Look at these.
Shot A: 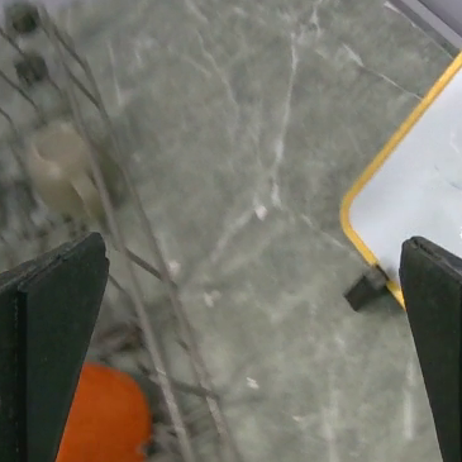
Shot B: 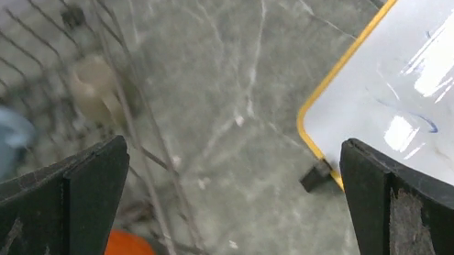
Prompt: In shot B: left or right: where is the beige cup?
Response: left

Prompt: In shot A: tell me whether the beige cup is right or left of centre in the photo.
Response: left

